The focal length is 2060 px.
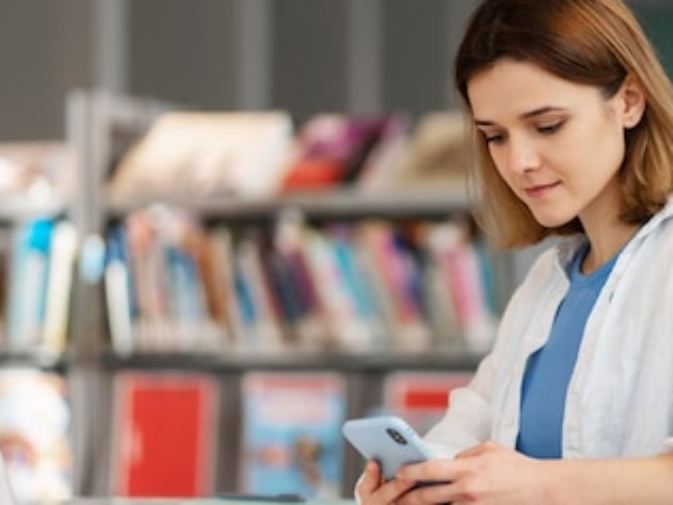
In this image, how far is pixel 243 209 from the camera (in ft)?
18.3

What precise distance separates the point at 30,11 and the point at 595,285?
7.12m

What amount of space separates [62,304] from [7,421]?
36cm

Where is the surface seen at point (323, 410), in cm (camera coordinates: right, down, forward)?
(-3, 41, 533)

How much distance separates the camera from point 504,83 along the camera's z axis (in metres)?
2.14

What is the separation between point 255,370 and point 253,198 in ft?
1.48

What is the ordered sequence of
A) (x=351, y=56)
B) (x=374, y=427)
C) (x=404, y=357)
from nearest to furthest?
(x=374, y=427) < (x=404, y=357) < (x=351, y=56)

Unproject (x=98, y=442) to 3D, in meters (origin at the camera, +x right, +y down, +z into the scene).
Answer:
(-0.63, 0.51, 5.54)

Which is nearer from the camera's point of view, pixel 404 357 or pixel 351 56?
pixel 404 357

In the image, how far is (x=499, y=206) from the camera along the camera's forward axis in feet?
7.97

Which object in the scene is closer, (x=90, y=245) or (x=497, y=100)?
(x=497, y=100)

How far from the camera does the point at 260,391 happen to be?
542 cm

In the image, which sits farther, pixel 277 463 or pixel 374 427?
pixel 277 463

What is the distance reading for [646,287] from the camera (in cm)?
212

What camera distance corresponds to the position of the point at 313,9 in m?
11.8

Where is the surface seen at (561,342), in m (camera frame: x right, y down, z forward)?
(0.24, 0.10, 2.22)

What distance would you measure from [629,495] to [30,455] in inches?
147

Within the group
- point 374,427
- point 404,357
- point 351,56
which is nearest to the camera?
point 374,427

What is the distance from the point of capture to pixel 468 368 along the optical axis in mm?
5094

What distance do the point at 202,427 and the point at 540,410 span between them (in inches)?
133

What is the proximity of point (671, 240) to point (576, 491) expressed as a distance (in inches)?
13.8

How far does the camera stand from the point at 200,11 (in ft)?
34.0

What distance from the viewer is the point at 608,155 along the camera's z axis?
2163 mm
